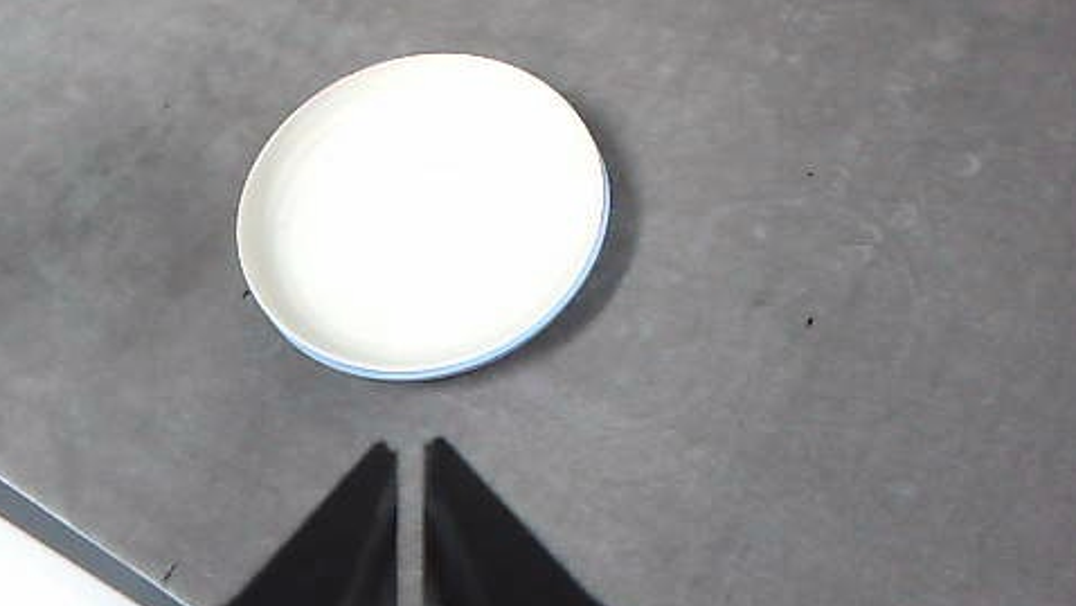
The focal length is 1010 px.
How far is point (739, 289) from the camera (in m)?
0.492
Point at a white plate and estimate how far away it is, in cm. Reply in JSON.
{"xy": [424, 206], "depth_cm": 55.9}
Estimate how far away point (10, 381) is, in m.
0.587
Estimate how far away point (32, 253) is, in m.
0.641
